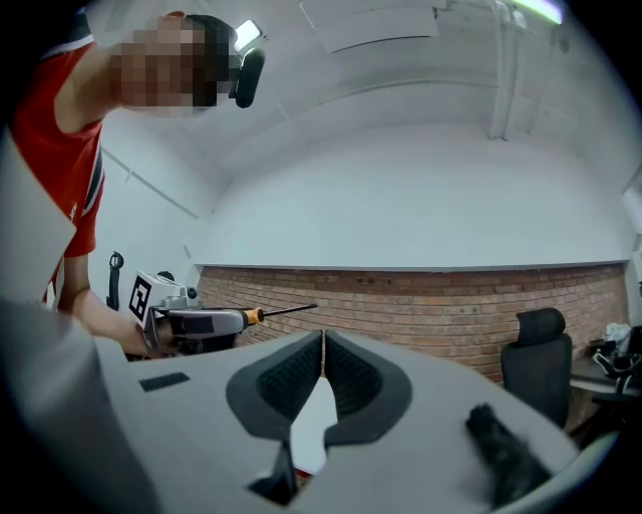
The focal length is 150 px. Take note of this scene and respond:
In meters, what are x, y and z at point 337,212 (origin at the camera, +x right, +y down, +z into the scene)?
(0.111, -0.331, 1.113)

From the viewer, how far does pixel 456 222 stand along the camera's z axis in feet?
2.431

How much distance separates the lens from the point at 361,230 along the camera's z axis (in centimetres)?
97.7

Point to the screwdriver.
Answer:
(269, 313)

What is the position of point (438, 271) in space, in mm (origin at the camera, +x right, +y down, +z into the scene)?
(686, 91, 766)

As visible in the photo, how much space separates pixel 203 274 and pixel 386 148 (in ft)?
9.221

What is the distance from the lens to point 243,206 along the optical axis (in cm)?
178.5

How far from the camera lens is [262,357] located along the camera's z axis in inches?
2.46

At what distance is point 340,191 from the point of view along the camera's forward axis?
3.922 feet

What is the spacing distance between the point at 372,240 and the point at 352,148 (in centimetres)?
115.7

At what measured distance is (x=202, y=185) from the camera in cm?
202.4

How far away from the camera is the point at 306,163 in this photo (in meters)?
1.598

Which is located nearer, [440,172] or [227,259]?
[440,172]

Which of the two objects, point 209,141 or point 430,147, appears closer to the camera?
point 430,147

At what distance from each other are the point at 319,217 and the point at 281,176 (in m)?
0.979

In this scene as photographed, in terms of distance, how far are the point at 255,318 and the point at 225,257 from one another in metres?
1.684

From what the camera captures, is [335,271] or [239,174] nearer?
[335,271]

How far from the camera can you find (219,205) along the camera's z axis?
2223mm
